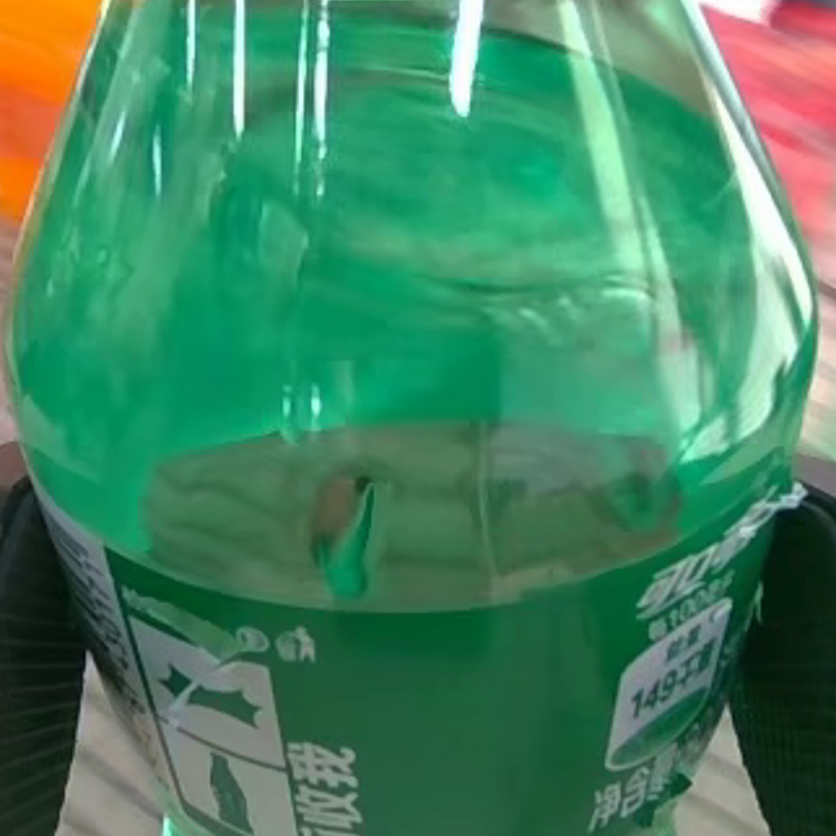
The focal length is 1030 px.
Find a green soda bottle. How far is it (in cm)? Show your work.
Position in the image: (341, 634)
Edge pixels: (16, 402), (803, 402)
Apparent size = 803 - 16 = 787 px
True size: about 5.1 cm
Depth = focal length * true size / apparent size = 1030 * 5.1 / 787 = 6.7 cm
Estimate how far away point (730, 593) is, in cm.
6.8
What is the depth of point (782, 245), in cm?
6.7
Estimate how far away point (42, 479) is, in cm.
6.9
